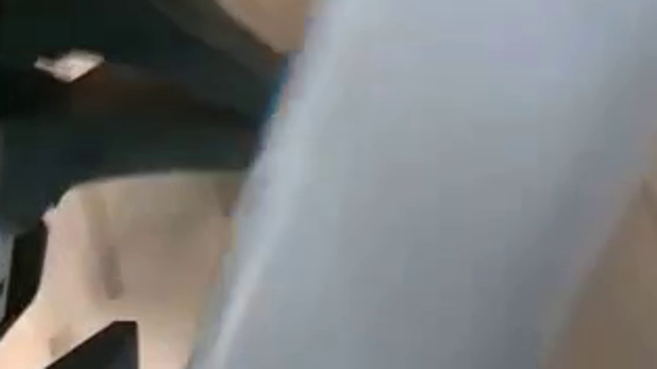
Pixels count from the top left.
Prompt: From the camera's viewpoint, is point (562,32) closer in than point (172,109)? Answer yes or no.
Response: Yes.

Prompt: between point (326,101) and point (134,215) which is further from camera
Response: Point (134,215).

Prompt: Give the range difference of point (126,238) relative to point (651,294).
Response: Approx. 78 millimeters.

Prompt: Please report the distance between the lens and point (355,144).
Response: Approx. 68 millimeters.

